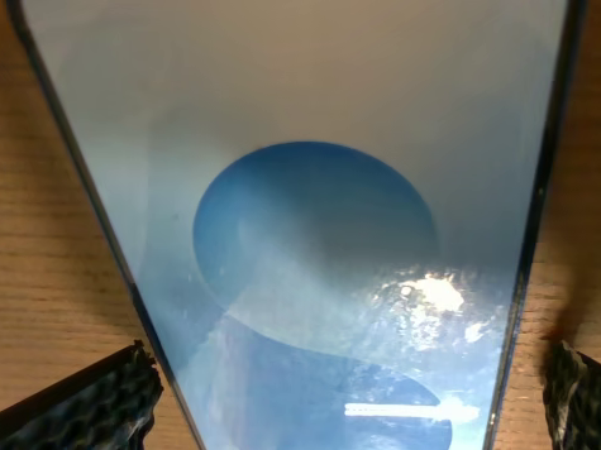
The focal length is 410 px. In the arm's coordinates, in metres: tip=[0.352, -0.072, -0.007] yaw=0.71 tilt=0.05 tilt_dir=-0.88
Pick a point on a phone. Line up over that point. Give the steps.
Phone: at (309, 138)
Spot straight below the gripper: (349, 370)
Gap right in the picture ≈ -0.008 m
Gap up in the picture ≈ 0.055 m
Picture right, in the arm's axes = (cos(yaw), sin(yaw)) = (cos(0.71), sin(0.71)) = (0.758, 0.652)
Picture up, in the arm's axes = (-sin(yaw), cos(yaw)) = (-0.652, 0.758)
Move = gap right * picture right + gap up * picture up = -0.008 * (0.758, 0.652) + 0.055 * (-0.652, 0.758) = (-0.042, 0.036) m
Target = tip + move = (0.352, -0.072) + (-0.042, 0.036) = (0.310, -0.036) m
Distance to move = sqrt((-0.042)^2 + 0.036^2) = 0.055 m
Lined up before the move (within 0.02 m)? 0.055 >= 0.02, so no
